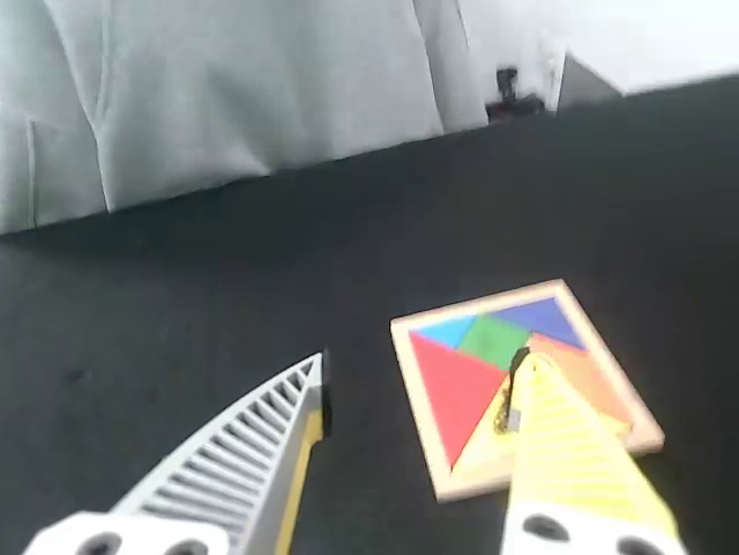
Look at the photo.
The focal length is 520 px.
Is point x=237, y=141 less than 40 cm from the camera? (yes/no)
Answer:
no
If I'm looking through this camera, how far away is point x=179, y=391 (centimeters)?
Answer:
Estimated at 36.1 cm.
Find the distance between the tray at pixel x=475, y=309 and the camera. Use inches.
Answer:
I'd say 14.2 in.
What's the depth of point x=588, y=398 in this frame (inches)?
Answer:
Point x=588, y=398 sits about 11.8 in away.
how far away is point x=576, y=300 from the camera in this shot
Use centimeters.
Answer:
Approximately 35.2 cm.
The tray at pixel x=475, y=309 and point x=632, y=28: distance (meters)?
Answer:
Approximately 0.776 m.
